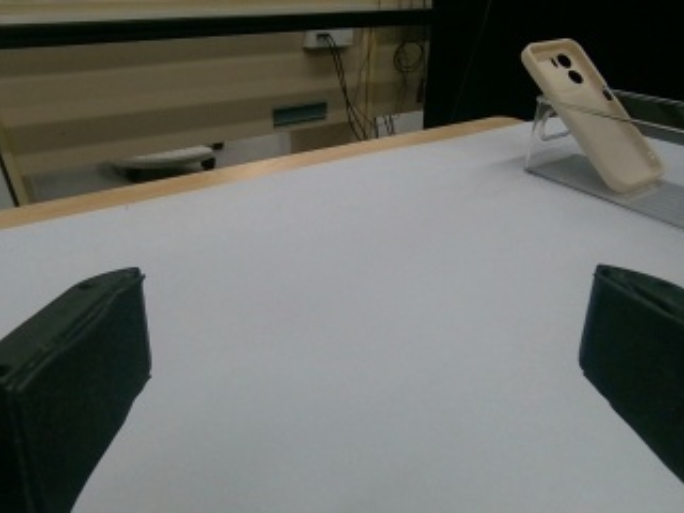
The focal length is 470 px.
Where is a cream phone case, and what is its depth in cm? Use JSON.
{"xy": [614, 144], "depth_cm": 43.5}
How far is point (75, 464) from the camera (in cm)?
6.8
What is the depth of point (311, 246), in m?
0.34
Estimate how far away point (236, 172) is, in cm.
52.7
